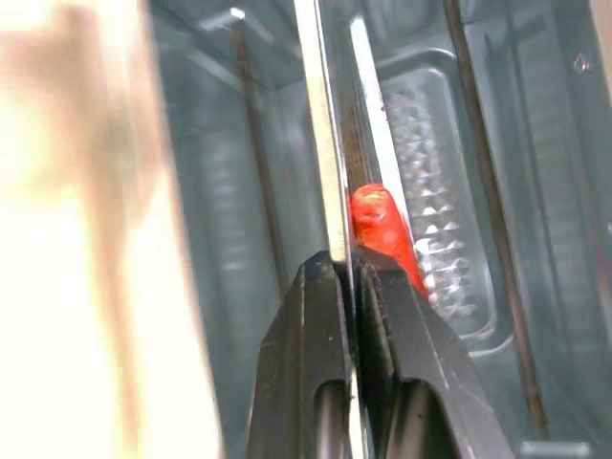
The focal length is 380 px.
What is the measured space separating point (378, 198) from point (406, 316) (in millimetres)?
55

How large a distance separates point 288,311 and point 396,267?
2.3 cm

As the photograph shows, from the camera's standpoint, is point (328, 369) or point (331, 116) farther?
point (331, 116)

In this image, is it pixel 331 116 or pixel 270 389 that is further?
pixel 331 116

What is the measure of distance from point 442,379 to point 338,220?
0.127ft

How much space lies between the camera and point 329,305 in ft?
0.219

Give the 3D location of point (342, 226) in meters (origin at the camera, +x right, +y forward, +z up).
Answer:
(0.009, 0.082, 0.001)

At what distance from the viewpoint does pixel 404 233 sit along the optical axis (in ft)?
0.380

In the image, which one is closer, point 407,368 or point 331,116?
point 407,368

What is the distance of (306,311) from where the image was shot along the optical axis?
0.067 metres

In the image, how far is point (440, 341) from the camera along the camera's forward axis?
0.203 feet

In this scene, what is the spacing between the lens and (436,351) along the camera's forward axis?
60mm

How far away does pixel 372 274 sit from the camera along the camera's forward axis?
74 millimetres

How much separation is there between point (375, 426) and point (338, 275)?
0.096 feet

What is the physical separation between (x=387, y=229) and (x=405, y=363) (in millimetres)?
58

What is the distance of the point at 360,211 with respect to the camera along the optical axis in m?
0.111

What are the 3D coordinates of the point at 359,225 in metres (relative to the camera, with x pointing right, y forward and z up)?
(0.017, 0.110, 0.001)

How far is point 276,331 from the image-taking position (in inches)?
2.61

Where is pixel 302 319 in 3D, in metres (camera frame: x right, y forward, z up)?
(0.000, 0.065, -0.016)

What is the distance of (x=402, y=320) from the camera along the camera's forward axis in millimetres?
64
